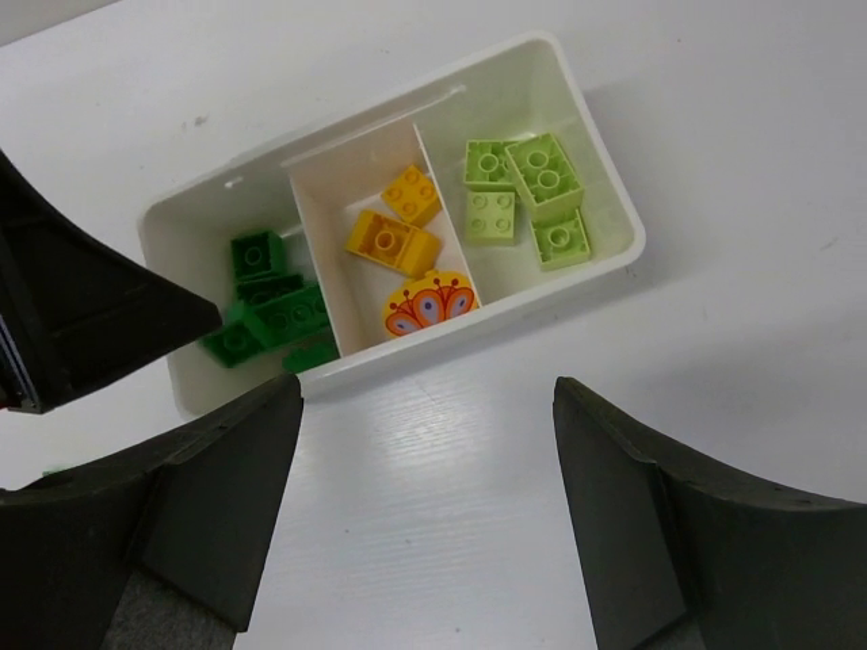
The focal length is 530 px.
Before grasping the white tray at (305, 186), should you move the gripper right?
nope
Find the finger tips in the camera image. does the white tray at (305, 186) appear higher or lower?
higher
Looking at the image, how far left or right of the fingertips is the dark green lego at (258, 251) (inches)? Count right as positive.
-5.2
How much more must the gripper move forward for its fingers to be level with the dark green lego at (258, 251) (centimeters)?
20.3
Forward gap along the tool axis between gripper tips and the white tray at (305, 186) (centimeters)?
21.1
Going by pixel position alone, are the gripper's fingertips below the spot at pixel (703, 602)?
nope
